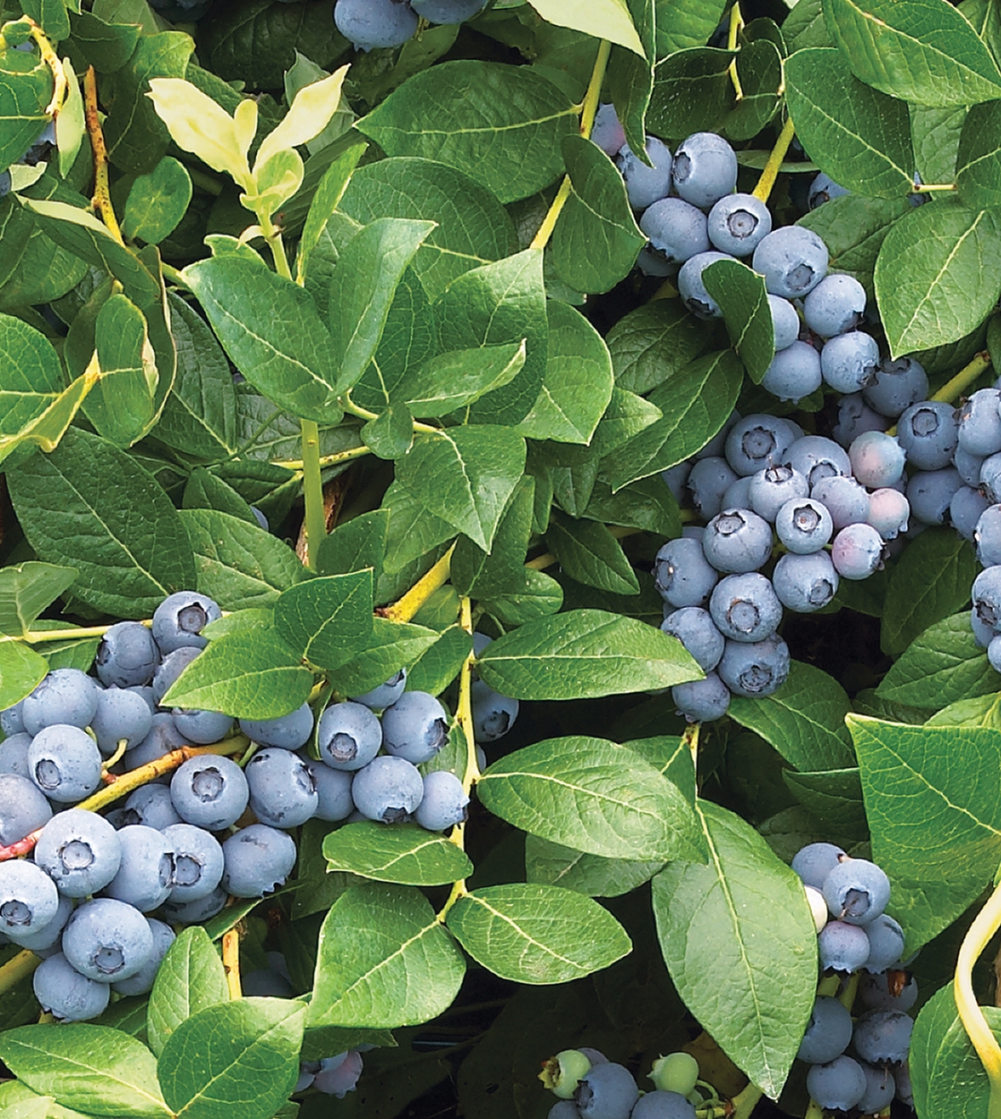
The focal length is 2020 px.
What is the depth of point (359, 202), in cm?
43.4
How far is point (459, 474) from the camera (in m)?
0.379
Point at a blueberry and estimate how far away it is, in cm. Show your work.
Pixel: (142, 867)
Edge pixels: (140, 909), (146, 826)
Size in the image = √((146 − 140)² + (909 − 826)²) = 83 px
Actual size ≈ 1.5 cm
Distance from the camera = focal length × actual size / size in the image = 2020 × 1.5 / 83 = 36.5 cm
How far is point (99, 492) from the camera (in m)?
0.424
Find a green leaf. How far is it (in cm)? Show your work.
Pixel: (740, 945)
Edge pixels: (706, 802), (776, 1097)
Size in the image = √((776 − 706)² + (1097 − 802)²) = 303 px
Actual size ≈ 6.5 cm
Distance from the camera = focal length × actual size / size in the image = 2020 × 6.5 / 303 = 43.3 cm
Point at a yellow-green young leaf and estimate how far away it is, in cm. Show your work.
Pixel: (201, 126)
Edge pixels: (155, 77), (252, 182)
Size in the image = √((252 − 155)² + (182 − 77)²) = 143 px
Actual size ≈ 2.6 cm
Distance from the camera = focal length × actual size / size in the image = 2020 × 2.6 / 143 = 36.7 cm
